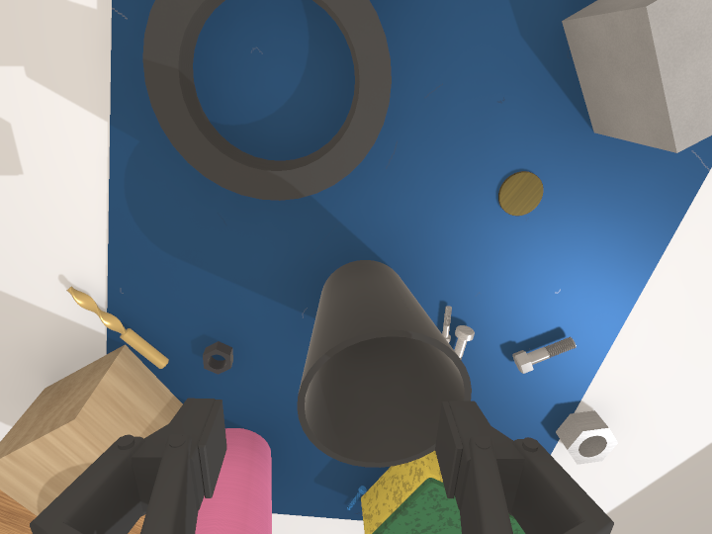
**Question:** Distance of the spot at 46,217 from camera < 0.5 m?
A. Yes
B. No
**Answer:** A

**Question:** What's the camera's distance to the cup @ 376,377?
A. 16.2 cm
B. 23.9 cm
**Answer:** B

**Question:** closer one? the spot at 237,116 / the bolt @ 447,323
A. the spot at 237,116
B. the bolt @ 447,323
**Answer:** A

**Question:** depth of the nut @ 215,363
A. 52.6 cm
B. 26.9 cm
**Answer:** B

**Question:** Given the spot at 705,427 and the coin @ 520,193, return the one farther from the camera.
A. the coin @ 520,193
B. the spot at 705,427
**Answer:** B

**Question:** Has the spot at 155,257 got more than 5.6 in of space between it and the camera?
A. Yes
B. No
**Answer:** A

